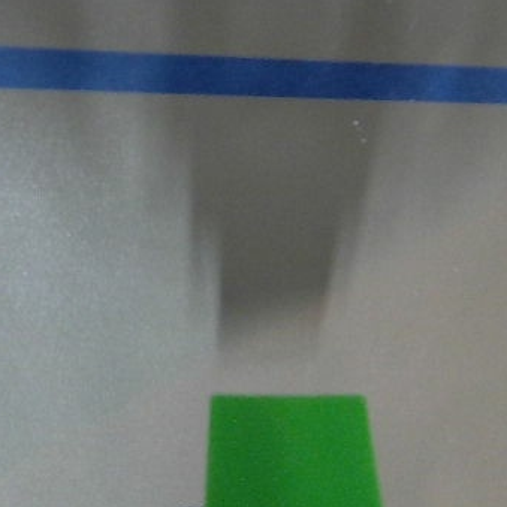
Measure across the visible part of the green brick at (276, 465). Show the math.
Actual span ≈ 3.1 cm
Edge pixels: (207, 465), (376, 465)
Span in the image = 376 - 207 = 169 px
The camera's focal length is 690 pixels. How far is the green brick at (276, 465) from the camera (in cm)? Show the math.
Distance = focal length · actual span / span in the image = 690 · 3.1 / 169 = 12.7 cm
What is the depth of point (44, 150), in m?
0.170
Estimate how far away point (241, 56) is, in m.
0.166
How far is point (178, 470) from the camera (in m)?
0.232
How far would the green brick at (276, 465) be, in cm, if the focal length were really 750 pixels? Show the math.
Distance = focal length · actual span / span in the image = 750 · 3.1 / 169 = 13.8 cm
